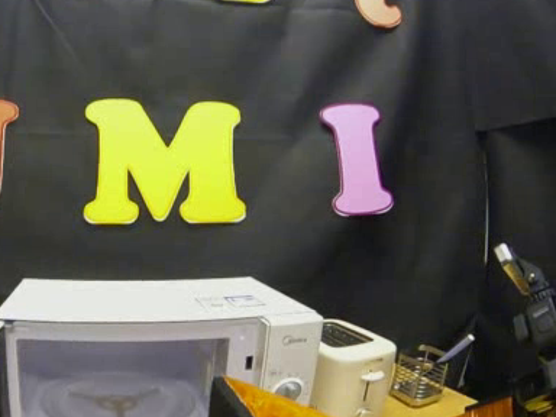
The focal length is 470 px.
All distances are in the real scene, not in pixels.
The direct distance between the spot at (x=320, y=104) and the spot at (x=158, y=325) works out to 75.9 cm.
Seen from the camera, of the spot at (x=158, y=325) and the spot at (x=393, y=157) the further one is the spot at (x=393, y=157).
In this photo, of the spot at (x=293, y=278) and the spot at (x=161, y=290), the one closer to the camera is the spot at (x=161, y=290).
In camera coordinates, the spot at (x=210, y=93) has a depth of 99.4 cm.
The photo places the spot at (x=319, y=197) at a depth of 104.9 cm.
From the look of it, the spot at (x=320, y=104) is 108.4 cm from the camera.
